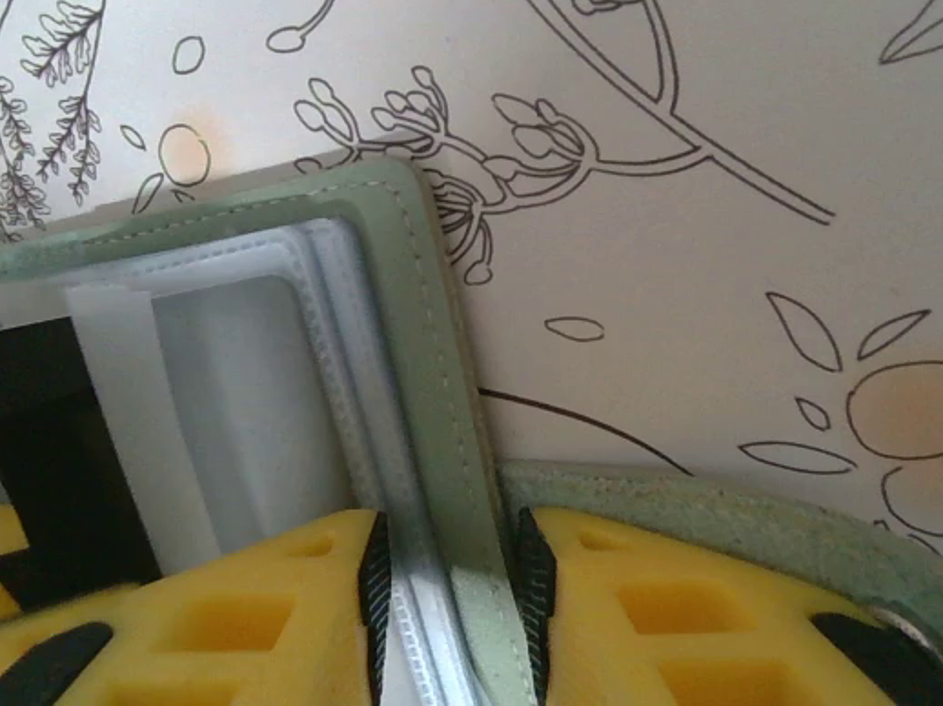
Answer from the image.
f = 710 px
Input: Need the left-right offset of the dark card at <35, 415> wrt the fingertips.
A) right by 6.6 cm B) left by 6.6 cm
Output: B
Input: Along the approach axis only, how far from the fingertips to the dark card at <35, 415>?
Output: 2.2 cm
